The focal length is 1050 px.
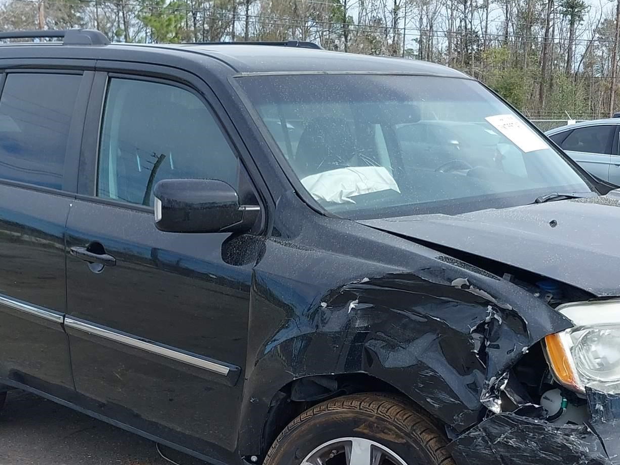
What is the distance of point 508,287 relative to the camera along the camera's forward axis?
3.06m

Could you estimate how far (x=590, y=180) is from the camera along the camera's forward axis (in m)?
4.89

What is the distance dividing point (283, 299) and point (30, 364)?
177cm

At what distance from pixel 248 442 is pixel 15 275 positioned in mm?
1602

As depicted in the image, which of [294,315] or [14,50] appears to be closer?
[294,315]

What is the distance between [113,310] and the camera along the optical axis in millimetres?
4244

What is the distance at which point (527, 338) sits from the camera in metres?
2.93

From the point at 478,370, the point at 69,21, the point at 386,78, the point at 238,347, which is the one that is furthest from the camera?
the point at 69,21

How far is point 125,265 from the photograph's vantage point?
4160mm

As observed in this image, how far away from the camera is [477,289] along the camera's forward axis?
306 cm

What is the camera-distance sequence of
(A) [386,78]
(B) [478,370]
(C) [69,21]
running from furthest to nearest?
(C) [69,21] > (A) [386,78] > (B) [478,370]

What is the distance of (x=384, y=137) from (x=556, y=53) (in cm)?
4513

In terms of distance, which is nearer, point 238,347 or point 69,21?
point 238,347

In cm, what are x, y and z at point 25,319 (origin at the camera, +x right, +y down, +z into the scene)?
(-127, 39, 472)

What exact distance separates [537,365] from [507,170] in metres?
1.62

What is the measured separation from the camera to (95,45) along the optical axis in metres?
4.78

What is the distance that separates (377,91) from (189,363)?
1393 mm

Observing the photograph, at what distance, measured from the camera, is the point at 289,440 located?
11.5 feet

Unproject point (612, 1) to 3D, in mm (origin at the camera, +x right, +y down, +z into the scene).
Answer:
(13649, -10384, 48312)

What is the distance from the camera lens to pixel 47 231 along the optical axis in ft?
14.9

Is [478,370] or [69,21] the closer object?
[478,370]

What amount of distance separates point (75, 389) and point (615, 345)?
98.9 inches

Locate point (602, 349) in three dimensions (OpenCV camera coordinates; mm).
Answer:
(833, 332, 2971)
